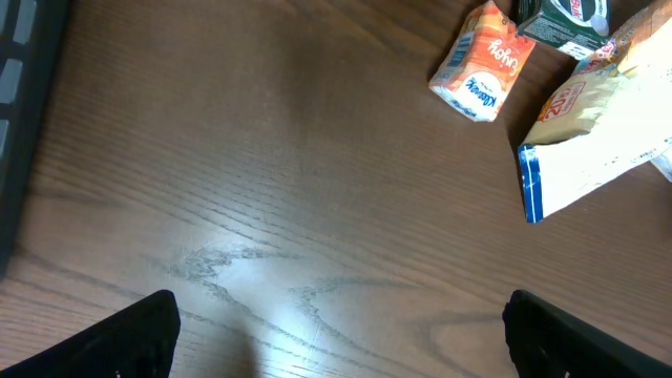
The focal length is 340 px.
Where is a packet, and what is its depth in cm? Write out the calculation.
Pixel: (475, 78)
Endpoints: (454, 44), (515, 79)
Apparent size = √((515 − 454)² + (79 − 44)²) = 70 px
Physical size ≈ 5.2 cm
Depth = focal length × physical size / apparent size = 340 × 5.2 / 70 = 25.3 cm
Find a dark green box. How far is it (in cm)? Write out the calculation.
Pixel: (561, 22)
Endpoints: (518, 29), (608, 29)
Apparent size = 608 − 518 = 90 px
Physical size ≈ 6.3 cm
Depth = focal length × physical size / apparent size = 340 × 6.3 / 90 = 23.8 cm
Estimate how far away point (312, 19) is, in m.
0.259
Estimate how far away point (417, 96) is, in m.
0.277
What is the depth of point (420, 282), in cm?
30.4
